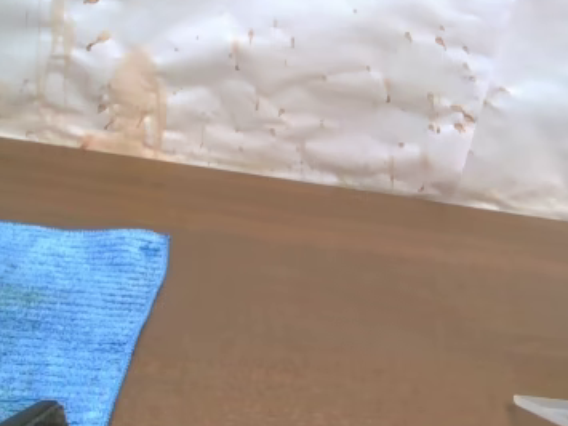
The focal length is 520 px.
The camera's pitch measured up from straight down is 63 deg.
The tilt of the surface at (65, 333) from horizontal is 1 deg.
